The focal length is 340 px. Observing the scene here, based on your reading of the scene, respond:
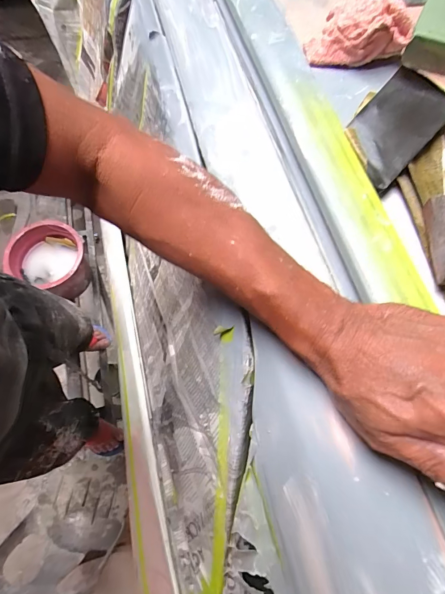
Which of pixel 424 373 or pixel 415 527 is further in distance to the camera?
pixel 415 527

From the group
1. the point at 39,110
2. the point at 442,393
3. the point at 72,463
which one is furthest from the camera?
the point at 72,463

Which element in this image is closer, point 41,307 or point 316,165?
point 316,165

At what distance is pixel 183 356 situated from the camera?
0.424 metres

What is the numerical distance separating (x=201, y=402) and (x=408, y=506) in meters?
0.218

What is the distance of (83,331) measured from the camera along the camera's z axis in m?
0.864

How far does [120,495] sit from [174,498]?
42.36 inches

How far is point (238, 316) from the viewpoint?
0.328 metres

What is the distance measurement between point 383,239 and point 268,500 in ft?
0.808

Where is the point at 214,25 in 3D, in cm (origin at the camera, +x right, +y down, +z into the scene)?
(-1.1, -34.3, 43.6)

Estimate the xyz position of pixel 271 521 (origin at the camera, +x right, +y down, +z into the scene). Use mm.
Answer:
(43, 198, 296)

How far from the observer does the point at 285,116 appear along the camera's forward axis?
1.153 ft

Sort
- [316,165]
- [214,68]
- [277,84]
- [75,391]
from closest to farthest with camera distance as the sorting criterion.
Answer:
[316,165] < [277,84] < [214,68] < [75,391]

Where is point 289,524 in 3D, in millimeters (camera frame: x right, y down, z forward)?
(55, 189, 279)

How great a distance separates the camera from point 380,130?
1.082 feet

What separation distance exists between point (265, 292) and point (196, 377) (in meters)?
0.191

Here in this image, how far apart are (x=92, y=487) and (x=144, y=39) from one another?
1602 millimetres

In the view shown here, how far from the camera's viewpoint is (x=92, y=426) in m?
1.172

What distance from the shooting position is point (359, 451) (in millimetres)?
253

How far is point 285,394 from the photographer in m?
0.290

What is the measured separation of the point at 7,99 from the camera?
19.7cm

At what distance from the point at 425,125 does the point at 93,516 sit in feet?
5.595

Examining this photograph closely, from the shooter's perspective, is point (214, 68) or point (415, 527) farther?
point (214, 68)
